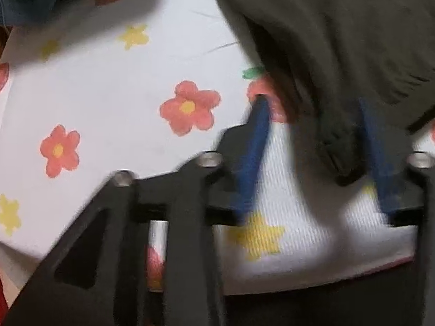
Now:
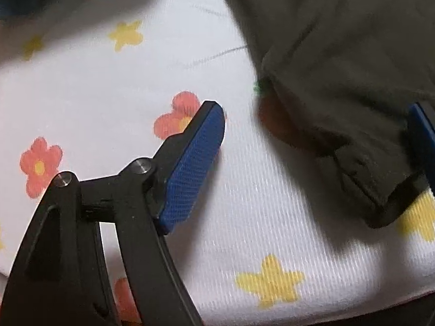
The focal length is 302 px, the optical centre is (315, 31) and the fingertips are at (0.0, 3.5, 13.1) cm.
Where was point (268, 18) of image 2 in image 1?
[255, 18]
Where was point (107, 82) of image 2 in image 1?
[119, 76]
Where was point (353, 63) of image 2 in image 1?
[329, 54]
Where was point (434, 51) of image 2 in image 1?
[397, 42]
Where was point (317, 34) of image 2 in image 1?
[298, 30]
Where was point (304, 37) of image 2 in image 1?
[287, 33]
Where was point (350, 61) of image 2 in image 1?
[327, 52]
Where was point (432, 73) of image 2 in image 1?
[399, 61]
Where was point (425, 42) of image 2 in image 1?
[389, 34]
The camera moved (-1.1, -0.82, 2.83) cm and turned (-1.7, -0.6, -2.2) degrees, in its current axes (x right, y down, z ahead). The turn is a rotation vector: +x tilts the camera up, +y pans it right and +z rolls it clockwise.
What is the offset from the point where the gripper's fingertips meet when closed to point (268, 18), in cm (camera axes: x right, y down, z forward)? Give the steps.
In image 1: (255, 18)
Lens distortion: small
With the camera's turn undone = (255, 18) rotated by (1.7, 0.6, 2.2) degrees = (259, 7)
Disparity in y = 7 − 18 = -11 px
Pixels from centre = 7 − 31 = -24 px
Depth = (focal length × move down − pixels from centre × move ahead) / disparity = (302 × (-0.82) − (-24) × 2.83) / (-11) = (-247.64 − (-67.92)) / (-11) = -179.72 / (-11) = 16.3 cm
Right of the camera = (x − centre x) × depth / focal length = (268 − 315) × 16.3 / 302 = -2.5 cm
Down from the camera = (y − centre y) × depth / focal length = (18 − 31) × 16.3 / 302 = -0.7 cm
From the fingertips = (right, down, depth) − fingertips = (-2.5, -0.7, 16.3) − (0.0, 3.5, 13.1) = (-2.5, -4.2, 3.2) cm
Is that point where the fingertips would close? no
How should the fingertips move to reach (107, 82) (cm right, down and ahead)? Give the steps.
In image 1: (119, 76)
Lens distortion: too large to triangulate
Depth by eye ≈ 12.5 cm
Right of the camera ≈ -10.5 cm
Down from the camera ≈ 2.6 cm
From the fingertips = (right, down, depth) − fingertips = (-10.5, 2.6, 12.5) − (0.0, 3.5, 13.1) = (-10.5, -0.9, -0.6) cm
Is that point where the fingertips would close? no
